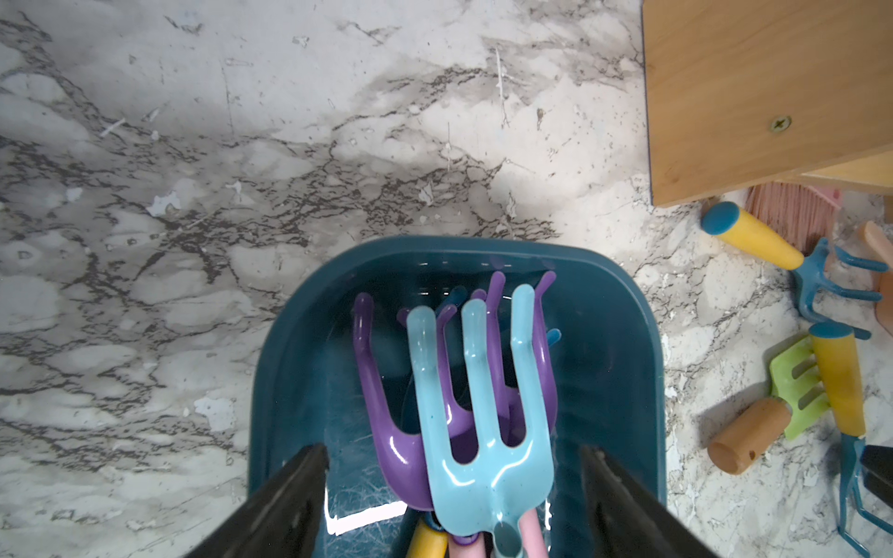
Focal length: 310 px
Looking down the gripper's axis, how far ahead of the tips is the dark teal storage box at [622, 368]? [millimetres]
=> 62 mm
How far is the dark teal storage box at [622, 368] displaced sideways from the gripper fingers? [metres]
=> right: 0.087 m
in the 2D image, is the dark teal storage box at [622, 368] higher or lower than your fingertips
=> higher
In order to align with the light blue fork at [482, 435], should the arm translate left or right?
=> right
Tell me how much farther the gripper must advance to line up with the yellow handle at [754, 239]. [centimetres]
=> 16.8 cm
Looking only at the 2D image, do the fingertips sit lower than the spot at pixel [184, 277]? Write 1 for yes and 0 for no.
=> 1
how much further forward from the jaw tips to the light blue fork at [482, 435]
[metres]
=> 0.019 m
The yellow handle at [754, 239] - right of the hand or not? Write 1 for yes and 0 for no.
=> 1
